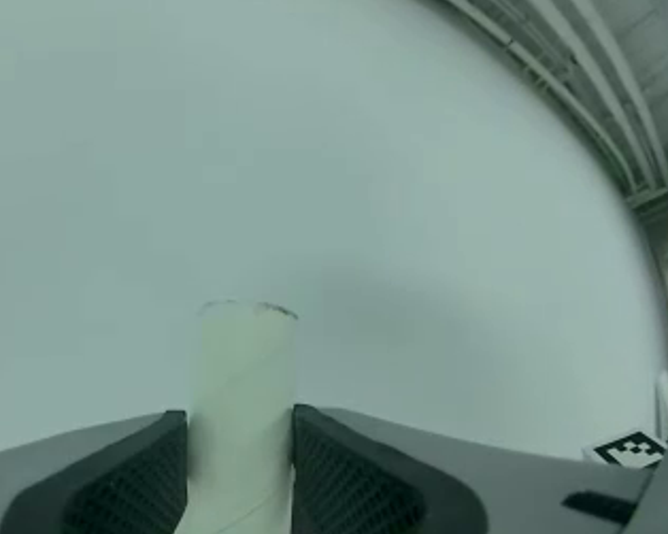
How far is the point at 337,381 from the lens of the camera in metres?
0.337

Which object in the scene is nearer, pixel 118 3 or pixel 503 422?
pixel 118 3

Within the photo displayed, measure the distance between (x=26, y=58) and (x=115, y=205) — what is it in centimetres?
24.6

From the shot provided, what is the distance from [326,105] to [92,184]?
37.1 cm

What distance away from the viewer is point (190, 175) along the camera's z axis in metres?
0.305

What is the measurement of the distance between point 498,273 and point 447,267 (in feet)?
0.567

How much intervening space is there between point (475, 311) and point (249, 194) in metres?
0.401

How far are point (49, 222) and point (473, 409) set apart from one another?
0.575 metres

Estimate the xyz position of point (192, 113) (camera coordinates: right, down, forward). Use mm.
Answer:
(-159, -186, 331)

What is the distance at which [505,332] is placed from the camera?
0.575 metres

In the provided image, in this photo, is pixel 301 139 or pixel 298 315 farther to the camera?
pixel 301 139

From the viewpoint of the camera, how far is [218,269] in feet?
0.964

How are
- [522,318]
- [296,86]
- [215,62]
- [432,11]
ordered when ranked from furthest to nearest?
[432,11] → [522,318] → [296,86] → [215,62]

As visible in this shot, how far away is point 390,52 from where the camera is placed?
71.7 cm

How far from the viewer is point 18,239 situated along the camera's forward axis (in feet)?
0.607

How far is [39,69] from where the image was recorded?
0.227 metres

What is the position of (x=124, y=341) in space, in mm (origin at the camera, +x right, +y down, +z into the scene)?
(-169, 66, 223)

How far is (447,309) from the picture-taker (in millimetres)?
487

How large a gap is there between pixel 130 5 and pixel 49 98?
0.785ft

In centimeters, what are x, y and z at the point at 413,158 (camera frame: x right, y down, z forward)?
(14.6, -18.8, 57.1)

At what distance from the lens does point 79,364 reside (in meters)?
0.196

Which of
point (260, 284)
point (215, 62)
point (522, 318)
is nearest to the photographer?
point (260, 284)

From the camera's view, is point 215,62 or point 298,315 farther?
point 215,62
